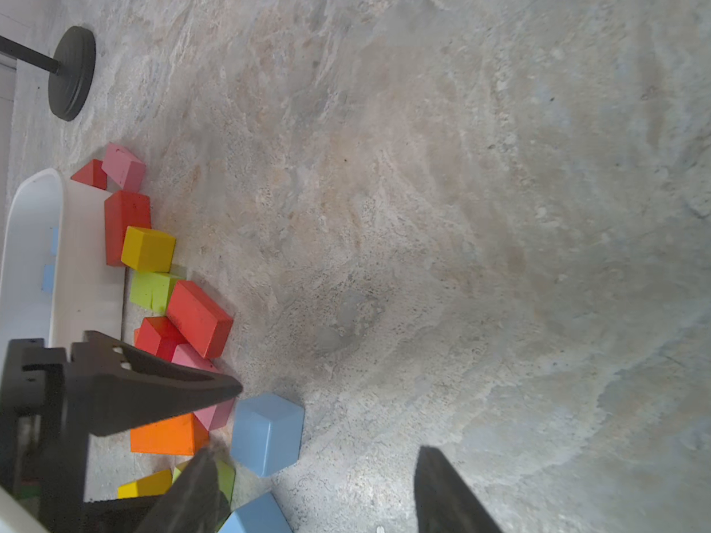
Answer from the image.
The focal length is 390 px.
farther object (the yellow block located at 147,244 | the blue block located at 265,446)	the yellow block
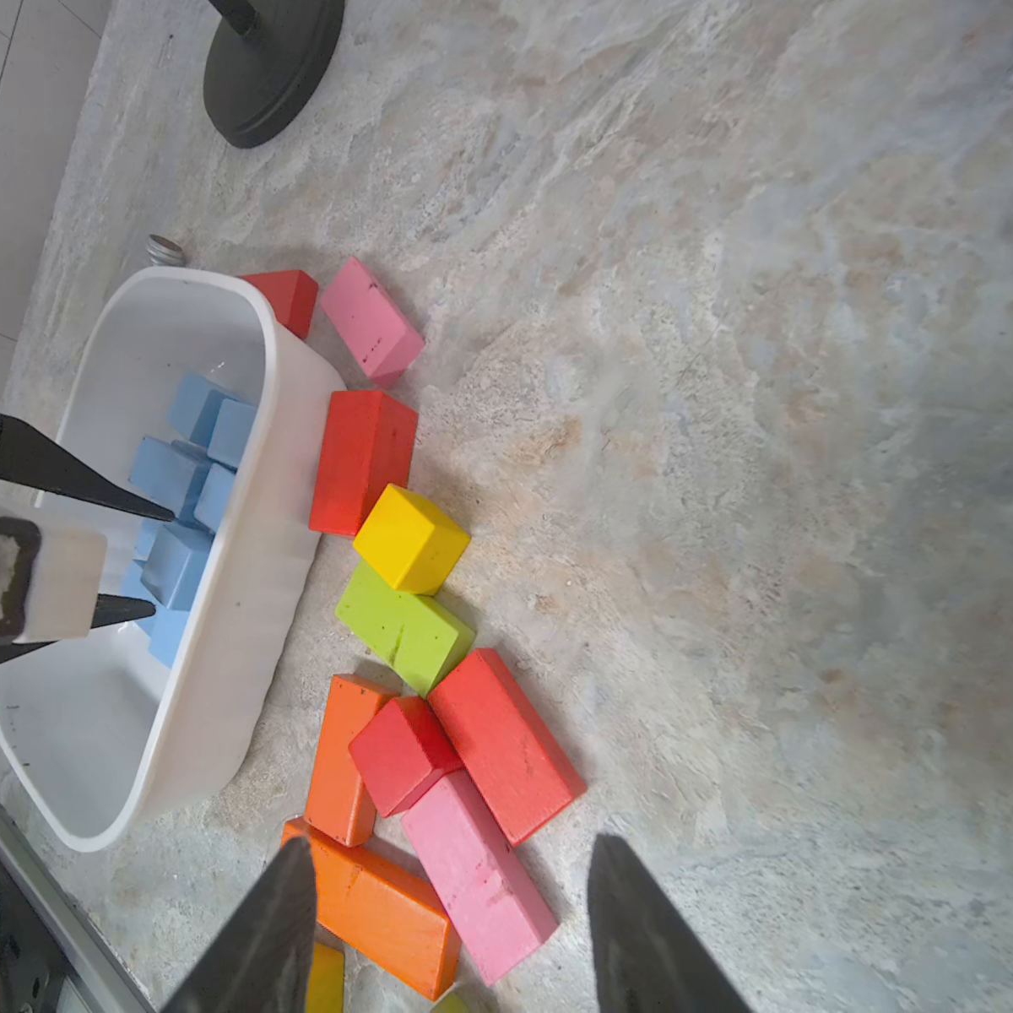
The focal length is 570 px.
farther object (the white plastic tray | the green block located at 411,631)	the white plastic tray
